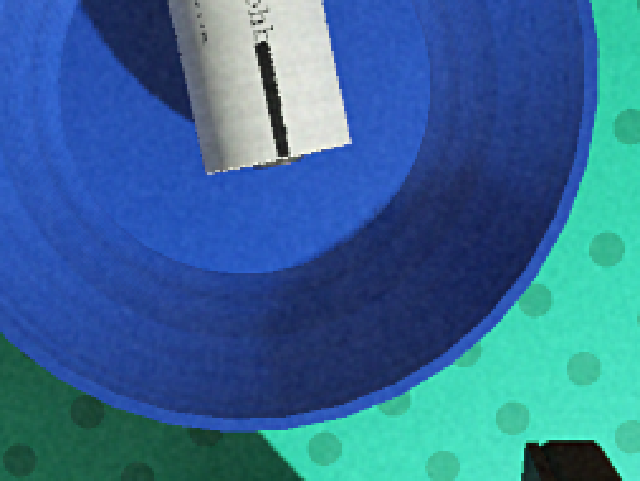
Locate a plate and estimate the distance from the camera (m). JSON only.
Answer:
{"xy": [246, 256], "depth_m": 0.315}

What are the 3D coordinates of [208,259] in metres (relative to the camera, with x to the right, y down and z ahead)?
(-0.027, 0.005, 0.314)

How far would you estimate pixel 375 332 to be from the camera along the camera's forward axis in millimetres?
306

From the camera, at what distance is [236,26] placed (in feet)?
0.904

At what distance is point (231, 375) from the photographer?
303 millimetres

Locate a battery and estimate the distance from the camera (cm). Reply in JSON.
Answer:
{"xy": [249, 16], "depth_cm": 27.5}

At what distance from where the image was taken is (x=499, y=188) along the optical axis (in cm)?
30.5

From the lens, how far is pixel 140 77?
0.310m

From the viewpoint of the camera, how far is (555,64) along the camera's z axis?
0.981 ft

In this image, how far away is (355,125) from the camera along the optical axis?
1.029ft

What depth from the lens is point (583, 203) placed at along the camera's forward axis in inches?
12.68
